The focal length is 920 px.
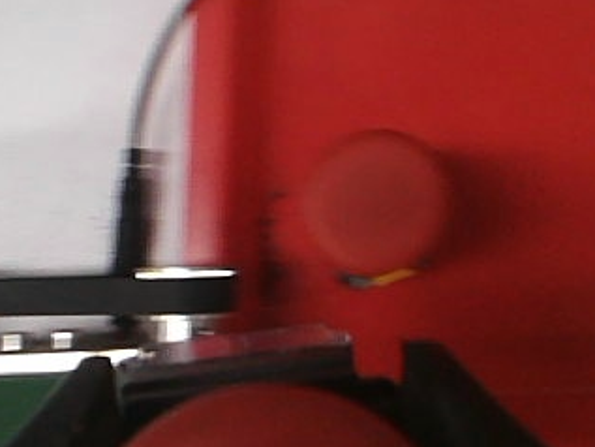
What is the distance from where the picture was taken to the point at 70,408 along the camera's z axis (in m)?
0.10

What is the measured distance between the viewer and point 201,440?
0.292ft

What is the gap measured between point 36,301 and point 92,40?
4.26 inches

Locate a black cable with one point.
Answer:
[130,216]

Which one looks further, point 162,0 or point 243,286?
point 162,0

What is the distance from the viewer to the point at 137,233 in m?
0.30

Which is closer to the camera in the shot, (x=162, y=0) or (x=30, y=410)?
(x=30, y=410)

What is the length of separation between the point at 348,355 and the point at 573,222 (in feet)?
0.67

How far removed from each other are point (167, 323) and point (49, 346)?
0.03 m

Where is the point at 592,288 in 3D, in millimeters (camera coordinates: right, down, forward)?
(95, 21, 307)

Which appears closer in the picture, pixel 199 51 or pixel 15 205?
pixel 199 51

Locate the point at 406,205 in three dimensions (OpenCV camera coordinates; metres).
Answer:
(0.027, -0.005, 0.232)

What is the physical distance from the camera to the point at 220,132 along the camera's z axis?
278mm

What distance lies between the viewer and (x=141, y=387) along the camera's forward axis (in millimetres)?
106

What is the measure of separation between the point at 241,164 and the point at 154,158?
35 mm

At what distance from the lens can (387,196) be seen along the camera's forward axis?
9.13 inches

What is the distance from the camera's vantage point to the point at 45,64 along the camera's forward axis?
31.5 cm

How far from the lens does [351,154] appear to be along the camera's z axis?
0.23 metres
